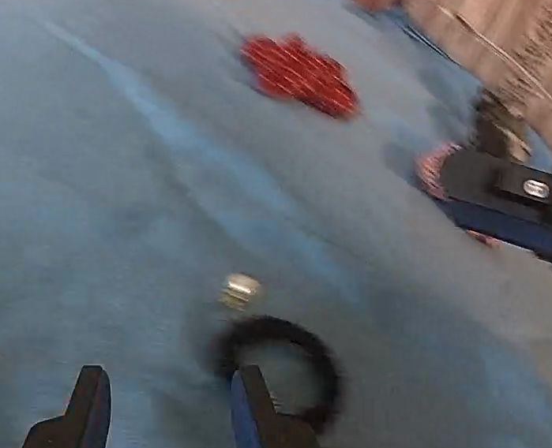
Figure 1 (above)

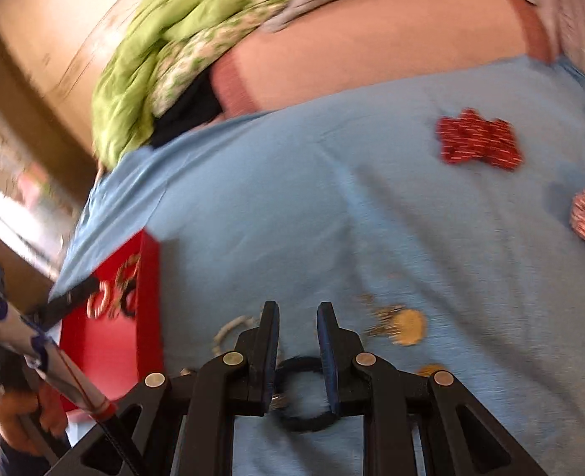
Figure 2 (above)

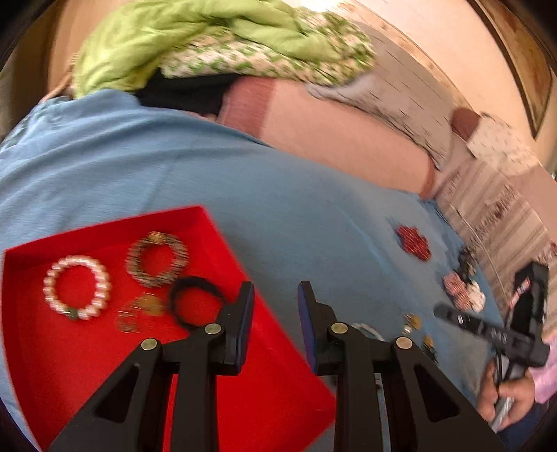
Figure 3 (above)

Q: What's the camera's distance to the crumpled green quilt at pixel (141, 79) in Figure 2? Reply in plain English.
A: The depth of the crumpled green quilt at pixel (141, 79) in Figure 2 is 50.2 cm.
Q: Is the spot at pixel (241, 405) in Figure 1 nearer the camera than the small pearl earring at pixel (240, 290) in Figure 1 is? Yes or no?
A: Yes.
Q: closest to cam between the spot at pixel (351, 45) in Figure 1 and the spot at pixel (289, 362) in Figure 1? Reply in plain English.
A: Of the two, the spot at pixel (351, 45) in Figure 1 and the spot at pixel (289, 362) in Figure 1, the one nearest the camera is the spot at pixel (289, 362) in Figure 1.
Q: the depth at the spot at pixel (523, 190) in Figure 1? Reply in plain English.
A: The z-distance from the camera to the spot at pixel (523, 190) in Figure 1 is 15.3 cm.
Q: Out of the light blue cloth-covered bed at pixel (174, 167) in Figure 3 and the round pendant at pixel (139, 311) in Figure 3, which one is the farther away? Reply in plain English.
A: Between the light blue cloth-covered bed at pixel (174, 167) in Figure 3 and the round pendant at pixel (139, 311) in Figure 3, the one lying at greater depth is the light blue cloth-covered bed.
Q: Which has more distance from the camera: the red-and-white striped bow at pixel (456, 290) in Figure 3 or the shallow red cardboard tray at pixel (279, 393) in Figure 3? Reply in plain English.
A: Between the shallow red cardboard tray at pixel (279, 393) in Figure 3 and the red-and-white striped bow at pixel (456, 290) in Figure 3, the greater distance from the camera belongs to the red-and-white striped bow.
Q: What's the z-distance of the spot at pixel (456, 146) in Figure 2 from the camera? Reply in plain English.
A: Along the camera's viewing axis, the spot at pixel (456, 146) in Figure 2 is 19.7 cm out.
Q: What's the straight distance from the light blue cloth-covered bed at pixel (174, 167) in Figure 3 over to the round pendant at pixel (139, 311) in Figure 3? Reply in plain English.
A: The segment joining the light blue cloth-covered bed at pixel (174, 167) in Figure 3 and the round pendant at pixel (139, 311) in Figure 3 has a length of 22.7 cm.
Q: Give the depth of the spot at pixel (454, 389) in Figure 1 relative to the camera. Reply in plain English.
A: Relative to the camera, the spot at pixel (454, 389) in Figure 1 sits at a depth of 23.9 cm.
